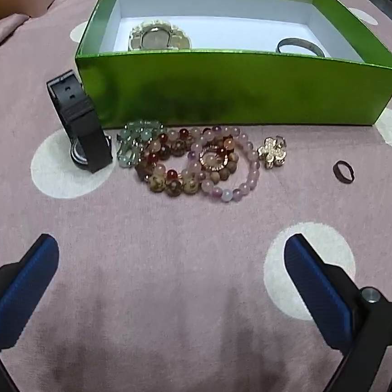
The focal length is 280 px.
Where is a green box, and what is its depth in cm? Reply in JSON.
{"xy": [234, 91], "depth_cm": 19.9}
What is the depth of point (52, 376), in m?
0.12
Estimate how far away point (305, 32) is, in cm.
33.1
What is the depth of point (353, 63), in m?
0.17
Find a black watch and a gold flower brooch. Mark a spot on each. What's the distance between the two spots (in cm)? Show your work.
Black watch: pixel (79, 122), depth: about 17.0 cm
Gold flower brooch: pixel (272, 150), depth: about 20.2 cm
Offset across the image: about 13.6 cm
Depth offset = 20.2 - 17.0 = 3.2 cm
Total distance = sqrt(offset across the image^2 + depth offset^2) = sqrt(13.6^2 + 3.2^2) = 14.0 cm
